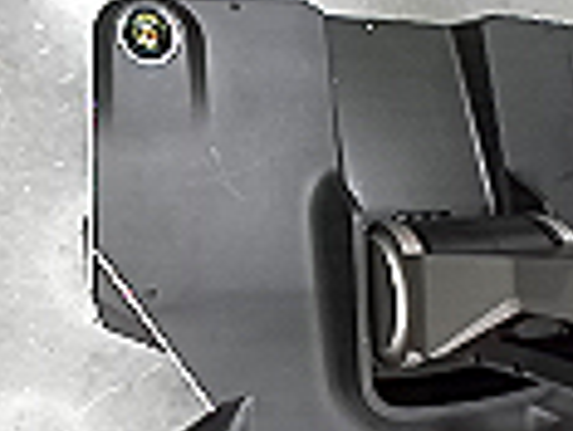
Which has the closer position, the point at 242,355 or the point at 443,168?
the point at 242,355

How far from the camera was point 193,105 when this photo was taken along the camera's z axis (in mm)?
427

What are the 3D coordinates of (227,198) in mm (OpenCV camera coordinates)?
(-54, -16, 416)

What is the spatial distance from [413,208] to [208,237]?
8.89 inches

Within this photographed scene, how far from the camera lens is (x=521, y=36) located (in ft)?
1.716

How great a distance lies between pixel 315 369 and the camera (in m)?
0.391

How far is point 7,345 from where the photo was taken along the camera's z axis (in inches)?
26.78

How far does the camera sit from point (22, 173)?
0.684 m

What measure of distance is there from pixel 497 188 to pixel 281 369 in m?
0.319

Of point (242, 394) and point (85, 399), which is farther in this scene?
point (85, 399)

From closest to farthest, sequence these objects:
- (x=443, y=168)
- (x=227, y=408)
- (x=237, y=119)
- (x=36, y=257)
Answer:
(x=227, y=408), (x=237, y=119), (x=443, y=168), (x=36, y=257)

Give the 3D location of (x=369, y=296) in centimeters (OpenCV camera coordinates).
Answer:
(7.2, 7.0, 37.9)

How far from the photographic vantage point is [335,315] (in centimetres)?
39.9

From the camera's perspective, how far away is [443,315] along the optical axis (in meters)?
0.312

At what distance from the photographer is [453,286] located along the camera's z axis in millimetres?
303

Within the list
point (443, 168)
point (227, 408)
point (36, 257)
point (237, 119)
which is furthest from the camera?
point (36, 257)

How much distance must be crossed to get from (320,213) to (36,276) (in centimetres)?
49.4

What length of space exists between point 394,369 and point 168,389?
42.6 centimetres

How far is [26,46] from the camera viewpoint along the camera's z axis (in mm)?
688

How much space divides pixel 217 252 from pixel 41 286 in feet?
1.389

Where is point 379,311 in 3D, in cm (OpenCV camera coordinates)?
(7.8, 8.0, 36.7)

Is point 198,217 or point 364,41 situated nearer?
point 198,217

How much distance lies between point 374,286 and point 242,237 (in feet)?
0.416
